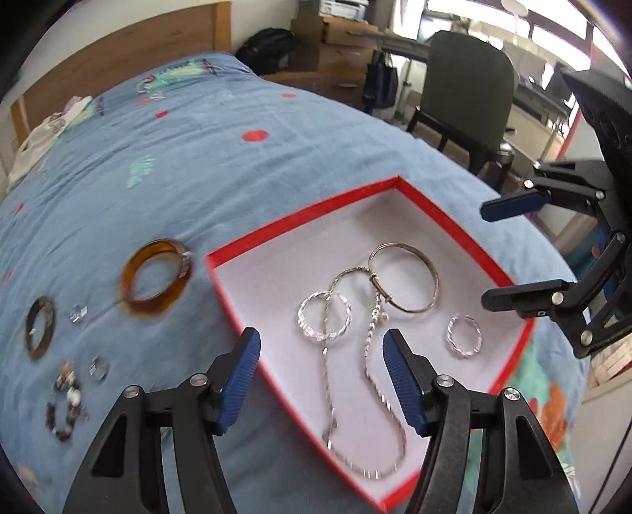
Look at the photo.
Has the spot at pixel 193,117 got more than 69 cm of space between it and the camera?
no
